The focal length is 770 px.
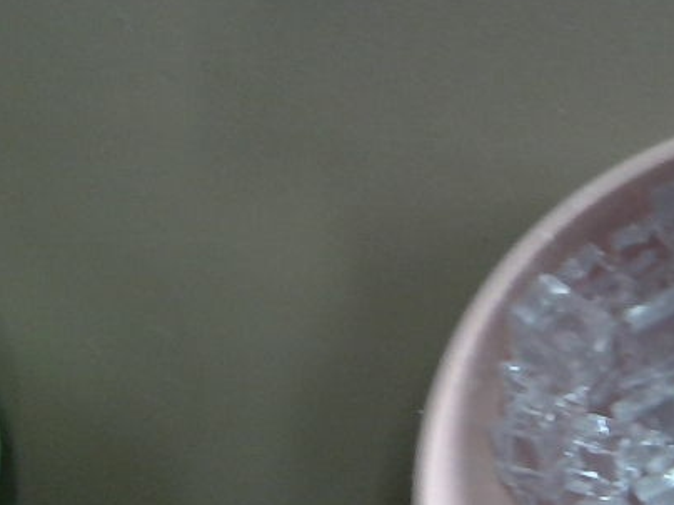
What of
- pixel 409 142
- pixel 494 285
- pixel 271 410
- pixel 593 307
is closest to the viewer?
pixel 494 285

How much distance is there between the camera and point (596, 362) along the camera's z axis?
0.221m

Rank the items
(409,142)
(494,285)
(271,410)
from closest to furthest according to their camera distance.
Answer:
1. (494,285)
2. (409,142)
3. (271,410)

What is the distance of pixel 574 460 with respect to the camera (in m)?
0.227

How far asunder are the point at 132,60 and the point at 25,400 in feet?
0.499

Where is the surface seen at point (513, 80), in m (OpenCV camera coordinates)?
(0.065, -0.063, 0.278)

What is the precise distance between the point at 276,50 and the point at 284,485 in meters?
0.173

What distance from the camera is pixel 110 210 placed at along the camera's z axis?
326mm

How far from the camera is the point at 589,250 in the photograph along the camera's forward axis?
220 mm

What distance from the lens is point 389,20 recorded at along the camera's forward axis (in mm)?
288

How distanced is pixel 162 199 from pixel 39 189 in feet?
0.183

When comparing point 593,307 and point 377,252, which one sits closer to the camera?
point 593,307

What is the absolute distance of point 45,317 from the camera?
1.109 ft

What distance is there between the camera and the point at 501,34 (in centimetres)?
27.7

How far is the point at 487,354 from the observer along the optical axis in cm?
21.2

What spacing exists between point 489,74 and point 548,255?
0.104 meters

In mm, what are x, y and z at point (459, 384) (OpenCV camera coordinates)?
(31, 33, 193)

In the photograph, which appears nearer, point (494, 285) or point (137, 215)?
point (494, 285)

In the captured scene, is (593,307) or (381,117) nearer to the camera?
(593,307)

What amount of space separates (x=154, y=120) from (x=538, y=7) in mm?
157

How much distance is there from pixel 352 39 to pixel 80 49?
11.4cm

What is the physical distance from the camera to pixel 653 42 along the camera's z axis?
0.263 m

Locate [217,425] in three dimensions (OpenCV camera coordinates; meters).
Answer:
(-0.048, 0.070, 0.322)
